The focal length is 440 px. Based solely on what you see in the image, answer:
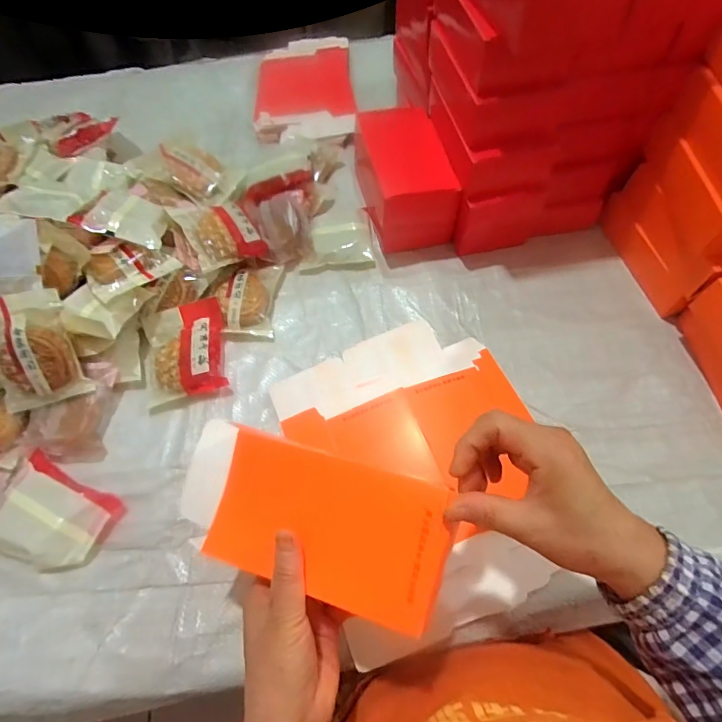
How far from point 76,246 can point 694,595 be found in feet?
2.103

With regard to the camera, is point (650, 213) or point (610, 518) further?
point (650, 213)

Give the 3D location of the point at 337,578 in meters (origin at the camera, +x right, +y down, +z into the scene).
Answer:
(-0.016, 0.147, 0.298)

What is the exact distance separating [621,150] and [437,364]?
321mm

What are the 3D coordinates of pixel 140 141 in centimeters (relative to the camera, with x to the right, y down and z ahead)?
(-35.9, -35.9, 71.8)

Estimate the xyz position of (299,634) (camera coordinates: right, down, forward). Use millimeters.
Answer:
(-39, 174, 279)

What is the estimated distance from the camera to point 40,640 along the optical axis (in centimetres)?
40.1

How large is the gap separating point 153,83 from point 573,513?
3.021 feet

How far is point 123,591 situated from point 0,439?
0.725 feet

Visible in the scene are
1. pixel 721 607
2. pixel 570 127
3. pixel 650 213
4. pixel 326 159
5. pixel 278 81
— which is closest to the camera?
pixel 721 607

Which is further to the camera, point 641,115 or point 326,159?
point 326,159

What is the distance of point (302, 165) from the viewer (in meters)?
0.598

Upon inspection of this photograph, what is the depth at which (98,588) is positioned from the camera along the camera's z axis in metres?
0.428

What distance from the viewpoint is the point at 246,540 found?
1.024ft

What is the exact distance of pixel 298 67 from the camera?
0.755m

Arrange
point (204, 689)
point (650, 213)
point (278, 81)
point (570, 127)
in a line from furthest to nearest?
point (278, 81) → point (650, 213) → point (570, 127) → point (204, 689)

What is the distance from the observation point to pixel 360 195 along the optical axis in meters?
0.640

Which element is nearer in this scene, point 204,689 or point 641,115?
point 204,689

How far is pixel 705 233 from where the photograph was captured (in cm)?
44.7

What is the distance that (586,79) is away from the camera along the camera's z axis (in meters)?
0.422

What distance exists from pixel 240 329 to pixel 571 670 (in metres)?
0.466

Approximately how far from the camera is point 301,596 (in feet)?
0.946

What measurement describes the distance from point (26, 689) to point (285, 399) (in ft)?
1.096
